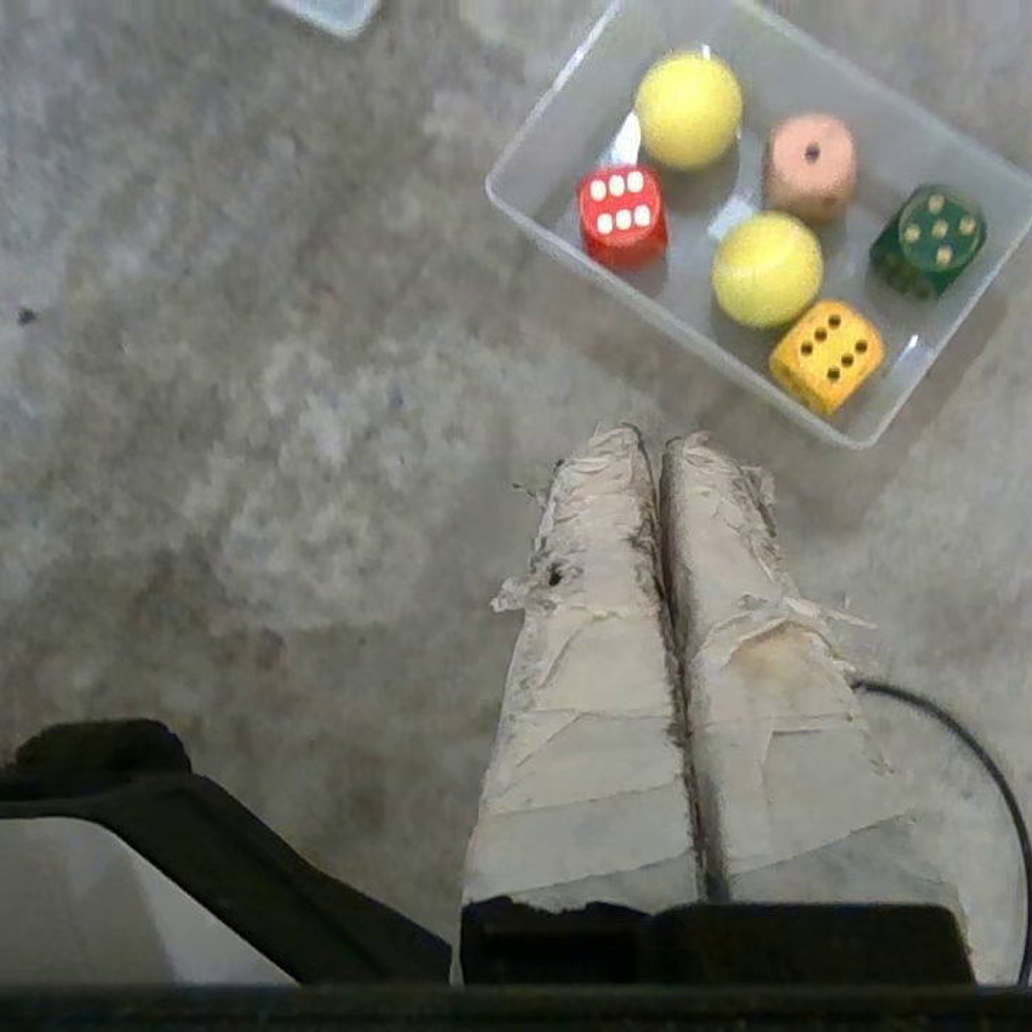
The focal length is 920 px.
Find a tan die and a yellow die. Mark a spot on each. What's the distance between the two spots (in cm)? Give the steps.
Tan die: pixel (809, 166), depth ≈ 52.1 cm
Yellow die: pixel (827, 353), depth ≈ 51.4 cm
Difference in the image plane ≈ 10.8 cm
Depth difference = 52.1 − 51.4 = 0.7 cm
Total distance = √(difference in the image plane² + depth difference²) = √(10.8² + 0.7²) = 10.8 cm
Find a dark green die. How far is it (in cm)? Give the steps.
Pixel: (928, 241)
Edge pixels: (896, 214), (965, 269)
Size in pixels = √((965 − 896)² + (269 − 214)²) = 88 px
Physical size ≈ 5.0 cm
Depth = focal length × physical size / size in pixels = 920 × 5.0 / 88 = 52.3 cm
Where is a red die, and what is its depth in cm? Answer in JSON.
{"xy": [621, 214], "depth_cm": 52.8}
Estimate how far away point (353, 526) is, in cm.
58.5
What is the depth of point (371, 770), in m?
0.577
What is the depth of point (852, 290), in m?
0.564
